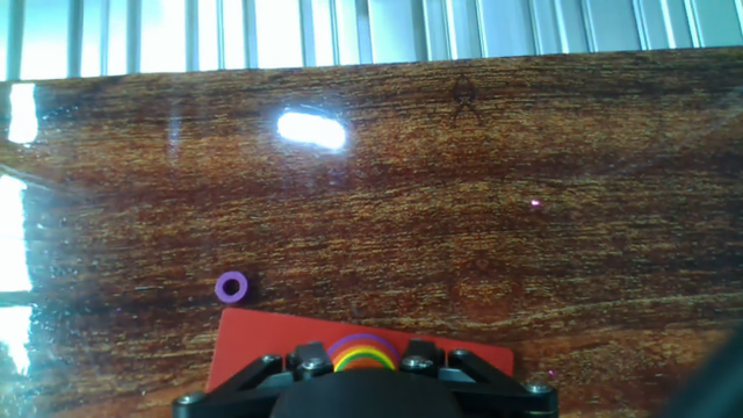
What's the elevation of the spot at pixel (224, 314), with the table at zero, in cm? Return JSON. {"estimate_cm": 0.0}
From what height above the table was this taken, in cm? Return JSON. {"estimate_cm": 32.6}
